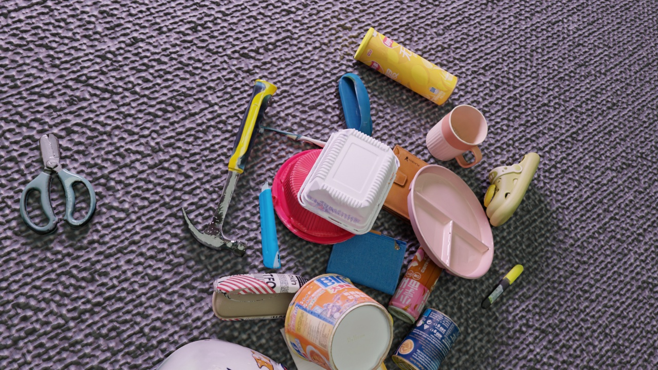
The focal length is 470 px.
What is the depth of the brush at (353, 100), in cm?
92.8
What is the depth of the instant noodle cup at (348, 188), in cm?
80.1
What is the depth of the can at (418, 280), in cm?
87.0
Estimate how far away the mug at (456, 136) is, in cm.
95.0
